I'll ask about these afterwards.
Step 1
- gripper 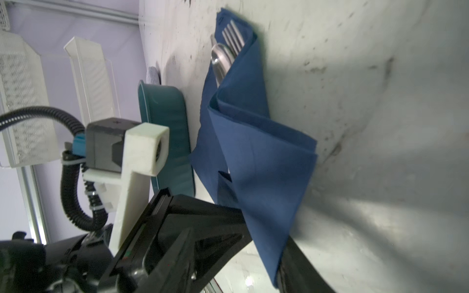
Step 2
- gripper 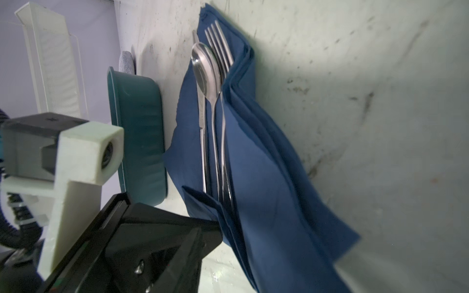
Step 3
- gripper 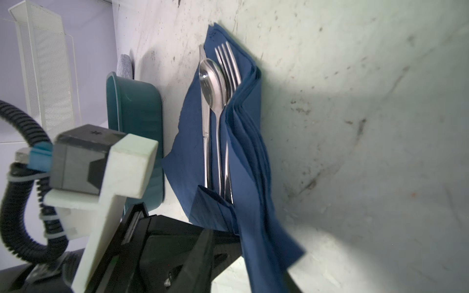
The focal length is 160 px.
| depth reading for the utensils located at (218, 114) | 158 mm. |
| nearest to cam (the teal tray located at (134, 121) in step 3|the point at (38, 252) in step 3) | The point at (38, 252) in step 3. |
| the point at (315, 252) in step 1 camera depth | 111 mm. |
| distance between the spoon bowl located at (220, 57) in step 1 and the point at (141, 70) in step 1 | 697 mm. |
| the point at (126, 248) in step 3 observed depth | 117 mm. |
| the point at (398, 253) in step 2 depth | 65 mm. |
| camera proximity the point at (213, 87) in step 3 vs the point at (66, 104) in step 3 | The point at (213, 87) in step 3. |
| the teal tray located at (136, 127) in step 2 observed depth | 247 mm. |
